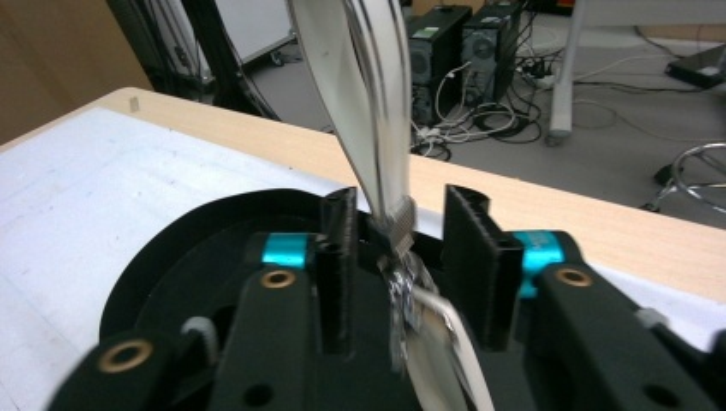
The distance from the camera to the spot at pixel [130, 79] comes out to 1760mm.
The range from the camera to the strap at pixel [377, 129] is 95mm.
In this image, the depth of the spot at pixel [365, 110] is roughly 94mm.
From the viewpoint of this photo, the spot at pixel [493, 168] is 1389mm away.
